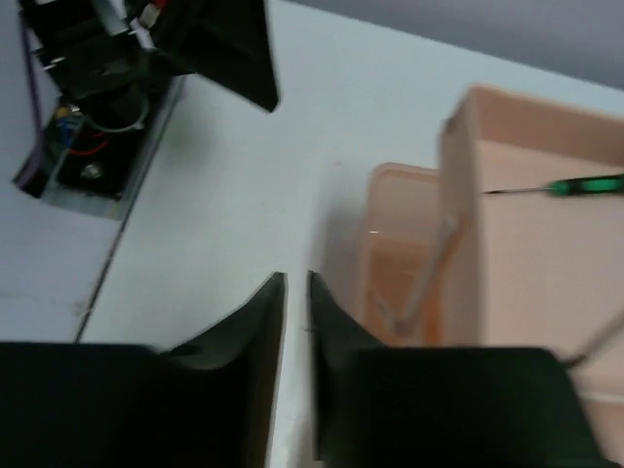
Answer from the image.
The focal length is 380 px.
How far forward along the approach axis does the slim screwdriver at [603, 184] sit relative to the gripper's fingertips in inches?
4.0 inches
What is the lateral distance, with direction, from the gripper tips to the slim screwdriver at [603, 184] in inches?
right by 7.6 inches
